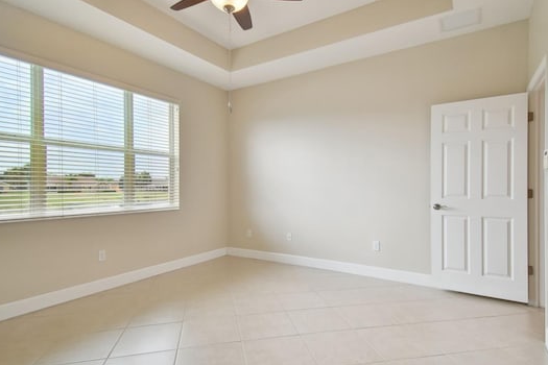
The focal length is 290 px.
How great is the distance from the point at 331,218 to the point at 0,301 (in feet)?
12.0

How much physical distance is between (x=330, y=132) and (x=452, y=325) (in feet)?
8.74

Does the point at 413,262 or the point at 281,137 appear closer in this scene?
the point at 413,262

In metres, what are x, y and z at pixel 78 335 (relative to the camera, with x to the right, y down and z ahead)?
(-1.56, 1.23, 2.26)

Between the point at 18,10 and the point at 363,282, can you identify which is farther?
the point at 363,282

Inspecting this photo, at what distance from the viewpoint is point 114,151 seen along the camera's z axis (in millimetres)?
3442

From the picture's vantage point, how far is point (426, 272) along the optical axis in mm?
3391

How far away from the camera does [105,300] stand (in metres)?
2.97

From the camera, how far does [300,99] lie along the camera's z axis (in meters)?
4.36

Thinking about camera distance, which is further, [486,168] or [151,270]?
[151,270]

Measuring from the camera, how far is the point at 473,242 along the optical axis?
305 centimetres

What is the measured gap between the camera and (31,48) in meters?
2.76

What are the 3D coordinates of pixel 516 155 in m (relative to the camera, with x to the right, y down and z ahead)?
(2.44, -0.27, 2.87)

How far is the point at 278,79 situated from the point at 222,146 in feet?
4.75

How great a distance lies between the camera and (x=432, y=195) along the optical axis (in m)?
3.29

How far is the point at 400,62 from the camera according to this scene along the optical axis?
3595 millimetres

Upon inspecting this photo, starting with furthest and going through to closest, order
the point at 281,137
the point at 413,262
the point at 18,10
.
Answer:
1. the point at 281,137
2. the point at 413,262
3. the point at 18,10

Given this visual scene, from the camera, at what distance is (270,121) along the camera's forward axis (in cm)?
464

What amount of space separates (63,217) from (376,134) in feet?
12.3

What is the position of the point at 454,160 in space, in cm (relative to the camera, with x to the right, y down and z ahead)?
(199, -25, 315)

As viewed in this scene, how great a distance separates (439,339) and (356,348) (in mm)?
701

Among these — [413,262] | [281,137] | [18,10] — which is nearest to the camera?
[18,10]

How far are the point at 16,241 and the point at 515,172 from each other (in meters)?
4.87
